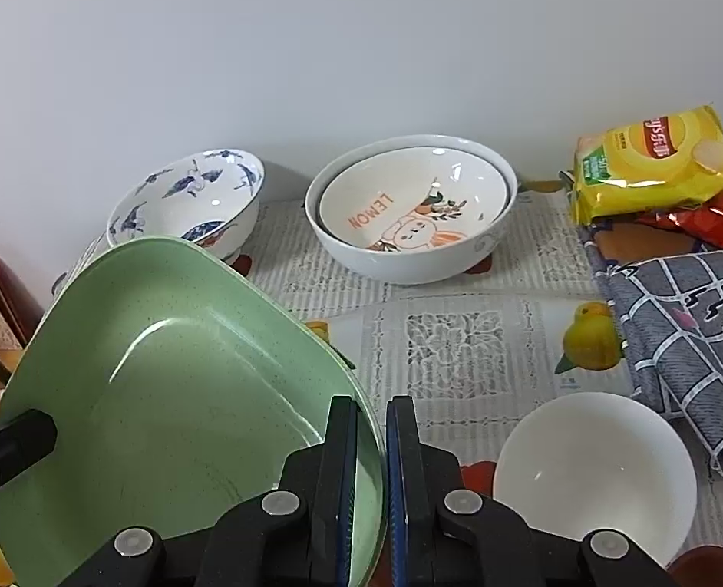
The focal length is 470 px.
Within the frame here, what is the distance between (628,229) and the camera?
416 millimetres

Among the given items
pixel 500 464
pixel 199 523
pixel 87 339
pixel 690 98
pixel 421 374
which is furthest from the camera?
pixel 690 98

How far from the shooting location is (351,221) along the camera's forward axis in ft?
1.541

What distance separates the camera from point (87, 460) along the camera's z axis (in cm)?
15.1

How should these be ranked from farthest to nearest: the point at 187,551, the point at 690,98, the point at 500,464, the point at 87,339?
1. the point at 690,98
2. the point at 500,464
3. the point at 87,339
4. the point at 187,551

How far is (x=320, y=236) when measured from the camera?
400mm

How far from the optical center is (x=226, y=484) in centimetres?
14.0

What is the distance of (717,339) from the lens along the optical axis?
287 millimetres

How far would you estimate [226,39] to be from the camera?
0.440 meters

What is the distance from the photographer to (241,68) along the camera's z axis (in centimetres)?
46.2

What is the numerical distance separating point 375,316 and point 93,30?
18.19 inches

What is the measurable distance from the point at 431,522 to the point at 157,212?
520 millimetres

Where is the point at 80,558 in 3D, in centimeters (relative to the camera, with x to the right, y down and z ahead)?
(-10.7, 10.0, 13.5)

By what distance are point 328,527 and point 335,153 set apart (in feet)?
1.629

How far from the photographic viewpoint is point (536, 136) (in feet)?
1.606

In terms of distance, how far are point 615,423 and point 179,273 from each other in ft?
0.835

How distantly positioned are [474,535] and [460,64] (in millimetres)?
476

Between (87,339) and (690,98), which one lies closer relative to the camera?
(87,339)

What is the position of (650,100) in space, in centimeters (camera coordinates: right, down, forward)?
(33.0, -22.2, 43.6)

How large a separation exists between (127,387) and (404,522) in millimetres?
126

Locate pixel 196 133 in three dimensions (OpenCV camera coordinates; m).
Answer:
(-0.197, -0.190, 0.516)

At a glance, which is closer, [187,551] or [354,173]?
[187,551]

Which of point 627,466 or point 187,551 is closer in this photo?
point 187,551
